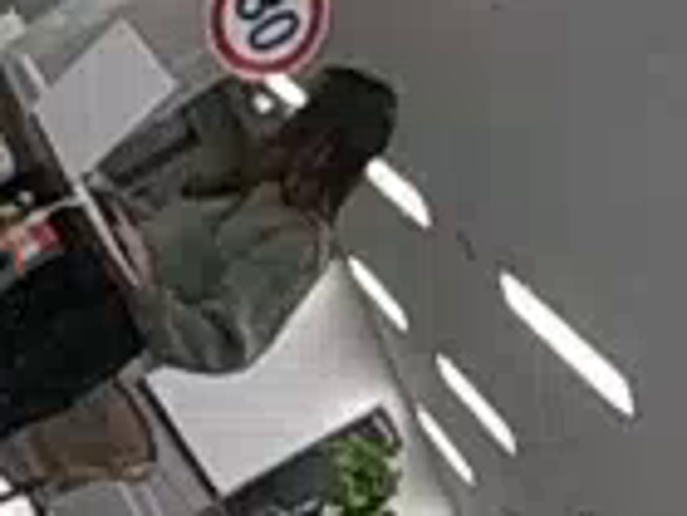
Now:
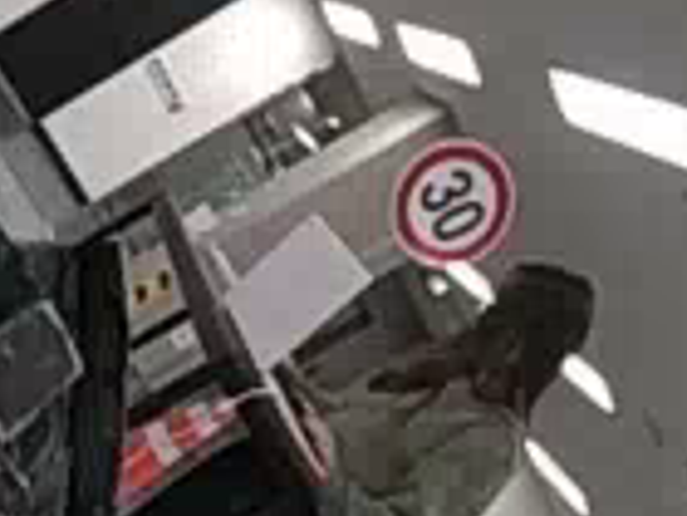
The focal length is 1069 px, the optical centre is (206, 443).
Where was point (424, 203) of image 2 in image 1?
[239, 13]
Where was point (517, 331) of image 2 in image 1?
[326, 136]
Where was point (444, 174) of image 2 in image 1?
out of view
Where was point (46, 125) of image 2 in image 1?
out of view
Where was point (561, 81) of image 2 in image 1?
out of view
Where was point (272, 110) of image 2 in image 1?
out of view
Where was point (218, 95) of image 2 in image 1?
out of view
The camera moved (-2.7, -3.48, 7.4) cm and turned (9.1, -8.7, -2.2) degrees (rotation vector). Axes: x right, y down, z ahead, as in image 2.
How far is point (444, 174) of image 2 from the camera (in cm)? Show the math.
Match in image 1: out of view, so can't triangulate
Depth by eye ≈ 388.5 cm
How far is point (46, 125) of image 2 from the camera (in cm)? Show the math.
Match in image 1: out of view, so can't triangulate
Depth by eye ≈ 729.2 cm
